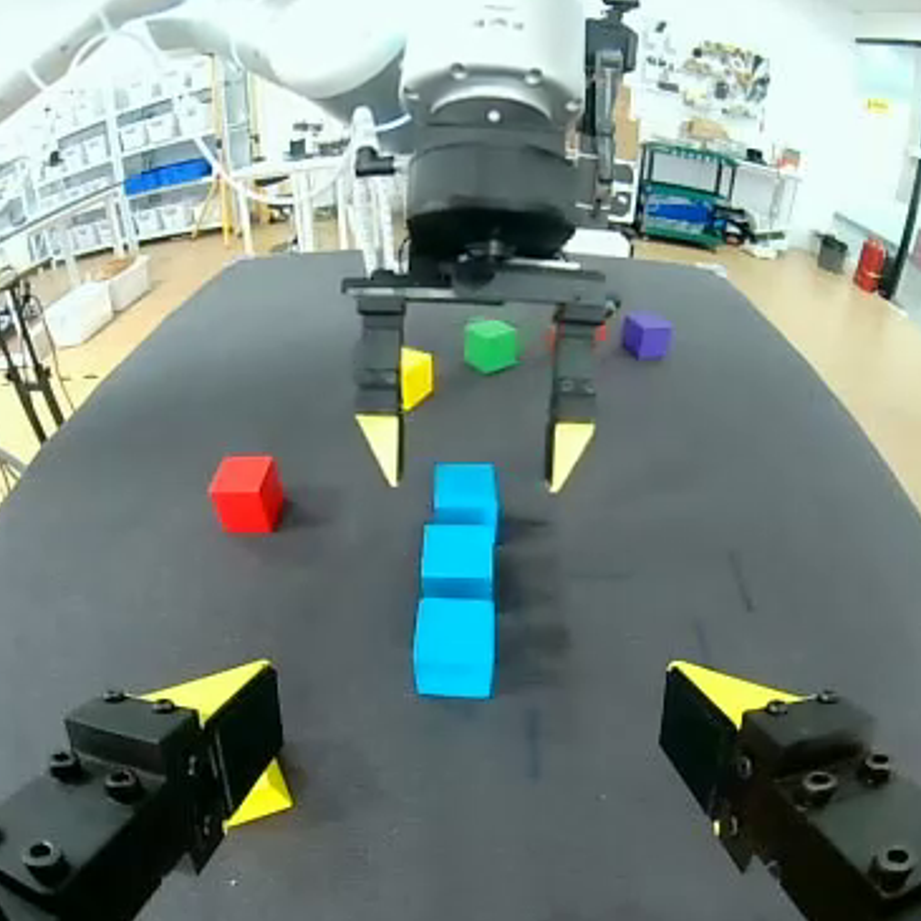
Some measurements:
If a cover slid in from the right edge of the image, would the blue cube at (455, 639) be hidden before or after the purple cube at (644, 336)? After
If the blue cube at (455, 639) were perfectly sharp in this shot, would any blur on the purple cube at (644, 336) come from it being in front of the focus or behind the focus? Behind the focus
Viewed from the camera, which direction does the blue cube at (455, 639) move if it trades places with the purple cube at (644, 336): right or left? Right
